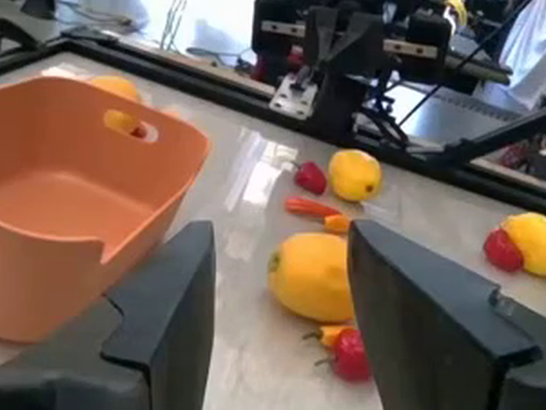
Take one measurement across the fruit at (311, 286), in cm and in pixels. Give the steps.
Real size ≈ 5.6 cm
Edges: (311, 233), (311, 318)
Size in the image = 318 − 233 = 85 px
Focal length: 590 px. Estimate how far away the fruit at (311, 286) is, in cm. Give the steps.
Distance = focal length × real size / size in the image = 590 × 5.6 / 85 = 38.9 cm
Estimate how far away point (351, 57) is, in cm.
52.9
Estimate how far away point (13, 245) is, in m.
0.264
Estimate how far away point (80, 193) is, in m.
0.456
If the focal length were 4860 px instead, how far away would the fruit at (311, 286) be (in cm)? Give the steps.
Distance = focal length × real size / size in the image = 4860 × 5.6 / 85 = 320.2 cm
